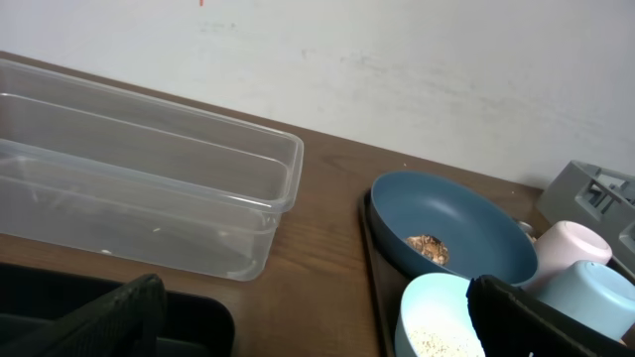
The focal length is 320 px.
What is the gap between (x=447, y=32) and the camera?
0.523 m

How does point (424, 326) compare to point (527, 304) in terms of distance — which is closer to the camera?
point (527, 304)

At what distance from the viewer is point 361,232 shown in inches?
15.41

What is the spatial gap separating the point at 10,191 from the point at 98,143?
118mm

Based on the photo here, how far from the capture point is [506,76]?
56.1 centimetres

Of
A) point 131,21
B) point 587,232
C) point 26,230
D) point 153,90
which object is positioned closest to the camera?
point 26,230

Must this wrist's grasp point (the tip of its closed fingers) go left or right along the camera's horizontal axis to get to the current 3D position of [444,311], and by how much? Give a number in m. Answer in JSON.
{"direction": "right", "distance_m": 0.111}

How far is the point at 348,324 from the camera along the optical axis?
0.278 meters

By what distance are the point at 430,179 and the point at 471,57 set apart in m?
0.248

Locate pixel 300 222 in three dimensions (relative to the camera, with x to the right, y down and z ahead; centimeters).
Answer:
(-2.3, 5.1, 37.7)

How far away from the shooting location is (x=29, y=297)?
0.693 feet

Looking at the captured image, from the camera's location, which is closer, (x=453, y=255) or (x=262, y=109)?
(x=453, y=255)

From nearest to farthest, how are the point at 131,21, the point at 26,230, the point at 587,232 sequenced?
the point at 26,230, the point at 587,232, the point at 131,21

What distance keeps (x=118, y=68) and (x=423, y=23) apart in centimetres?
51.4

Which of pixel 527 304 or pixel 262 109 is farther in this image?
pixel 262 109

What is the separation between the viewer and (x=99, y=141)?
1.119 feet

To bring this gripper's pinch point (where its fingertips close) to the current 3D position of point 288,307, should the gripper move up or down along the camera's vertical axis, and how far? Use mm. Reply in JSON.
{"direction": "down", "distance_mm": 77}

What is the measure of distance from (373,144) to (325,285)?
36.6cm

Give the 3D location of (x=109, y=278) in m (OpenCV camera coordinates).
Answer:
(-0.168, 0.079, 0.254)

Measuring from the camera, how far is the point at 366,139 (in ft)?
2.012

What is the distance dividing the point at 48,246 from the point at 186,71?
37.2 cm

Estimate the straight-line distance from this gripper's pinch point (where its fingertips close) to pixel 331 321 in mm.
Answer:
202

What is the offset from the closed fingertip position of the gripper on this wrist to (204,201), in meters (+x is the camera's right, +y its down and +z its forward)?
(-0.082, -0.017, 0.137)

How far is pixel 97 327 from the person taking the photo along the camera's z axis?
66 millimetres

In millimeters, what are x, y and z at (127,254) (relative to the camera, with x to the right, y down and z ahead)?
(-163, 64, 271)

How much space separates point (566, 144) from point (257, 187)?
621 mm

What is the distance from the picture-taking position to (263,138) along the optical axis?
0.337 meters
